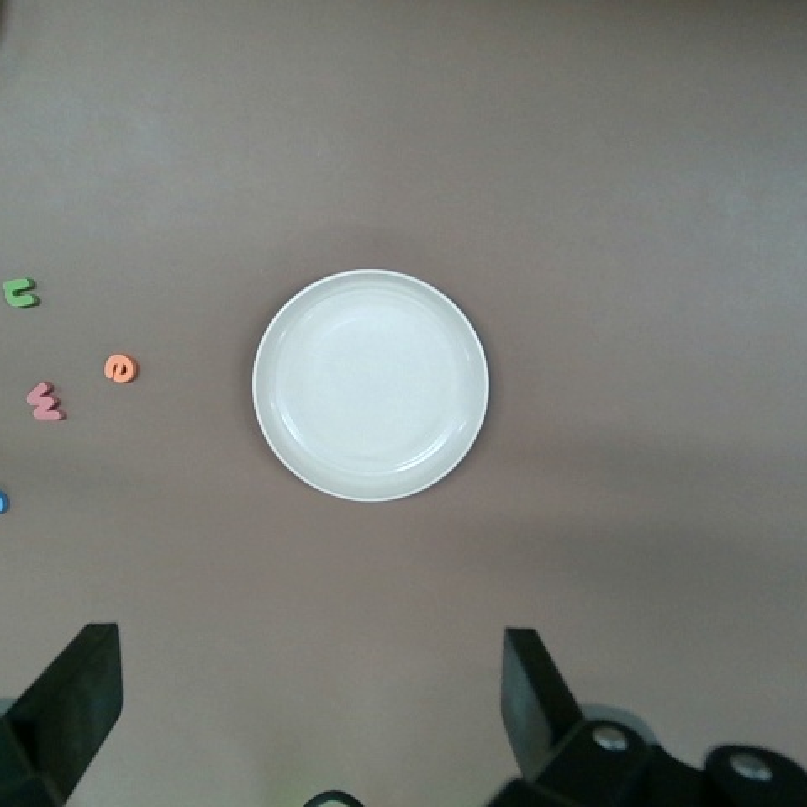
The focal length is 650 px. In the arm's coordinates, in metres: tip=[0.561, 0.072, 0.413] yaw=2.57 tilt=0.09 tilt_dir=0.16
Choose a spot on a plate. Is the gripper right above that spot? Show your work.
Plate: pixel (369, 374)
Spot straight below the gripper: (375, 392)
Gap right in the picture ≈ -0.006 m
Gap up in the picture ≈ 0.016 m
Picture right, in the arm's axes = (cos(yaw), sin(yaw)) = (cos(2.57), sin(2.57)) = (-0.841, 0.541)
Picture up, in the arm's axes = (-sin(yaw), cos(yaw)) = (-0.541, -0.841)
Move = gap right * picture right + gap up * picture up = -0.006 * (-0.841, 0.541) + 0.016 * (-0.541, -0.841) = (-0.004, -0.017) m
New position = tip + move = (0.561, 0.072) + (-0.004, -0.017) = (0.557, 0.055) m
Length of the move = sqrt((-0.004)^2 + (-0.017)^2) = 0.017 m
Lined up (within 0.02 m)? 0.017 < 0.02, so yes
